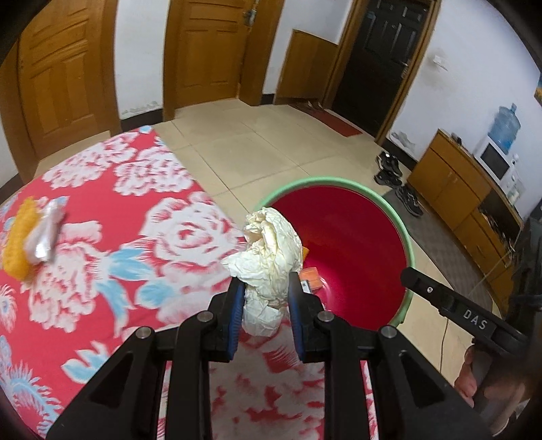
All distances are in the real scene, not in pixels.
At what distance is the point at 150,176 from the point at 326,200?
26.3 centimetres

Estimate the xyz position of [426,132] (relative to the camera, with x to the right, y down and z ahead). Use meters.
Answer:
(1.530, -0.886, 1.442)

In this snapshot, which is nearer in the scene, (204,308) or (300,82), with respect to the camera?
(204,308)

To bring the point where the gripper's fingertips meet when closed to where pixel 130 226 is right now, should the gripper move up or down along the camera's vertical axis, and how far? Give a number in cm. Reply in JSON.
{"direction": "up", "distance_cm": 3.2}

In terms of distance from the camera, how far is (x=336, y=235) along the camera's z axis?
14.98 inches

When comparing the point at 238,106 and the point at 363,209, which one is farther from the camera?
the point at 238,106

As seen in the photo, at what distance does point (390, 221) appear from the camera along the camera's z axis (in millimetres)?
283

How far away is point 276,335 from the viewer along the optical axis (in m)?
0.138

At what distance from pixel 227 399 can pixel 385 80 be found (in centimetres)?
259.3

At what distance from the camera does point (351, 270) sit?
395 mm

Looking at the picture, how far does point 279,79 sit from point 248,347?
2.250m

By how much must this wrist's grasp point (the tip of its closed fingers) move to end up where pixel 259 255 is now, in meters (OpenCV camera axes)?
(-0.005, -0.018, -0.021)

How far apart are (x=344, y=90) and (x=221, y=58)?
1.506m

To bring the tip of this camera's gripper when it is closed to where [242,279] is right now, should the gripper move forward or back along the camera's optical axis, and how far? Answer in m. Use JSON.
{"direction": "back", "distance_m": 0.026}

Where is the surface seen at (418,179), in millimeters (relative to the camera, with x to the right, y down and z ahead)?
(1182, -354, 1299)

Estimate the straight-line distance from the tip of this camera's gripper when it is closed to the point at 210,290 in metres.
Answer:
0.052

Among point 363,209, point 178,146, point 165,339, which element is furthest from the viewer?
point 178,146

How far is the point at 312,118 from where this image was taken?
1.907 metres

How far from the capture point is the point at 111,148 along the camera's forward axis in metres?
0.242

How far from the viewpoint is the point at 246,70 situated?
65.25 inches

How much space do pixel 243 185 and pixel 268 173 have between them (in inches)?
7.54

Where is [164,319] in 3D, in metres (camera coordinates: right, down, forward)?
(-0.077, 0.070, 0.128)

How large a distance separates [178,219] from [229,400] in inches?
6.41

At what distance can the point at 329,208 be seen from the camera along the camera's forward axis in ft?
1.119

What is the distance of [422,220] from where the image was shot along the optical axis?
1.193m

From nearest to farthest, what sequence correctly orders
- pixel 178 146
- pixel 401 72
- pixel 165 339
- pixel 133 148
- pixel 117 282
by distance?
1. pixel 165 339
2. pixel 117 282
3. pixel 133 148
4. pixel 178 146
5. pixel 401 72

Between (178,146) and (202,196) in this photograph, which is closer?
(202,196)
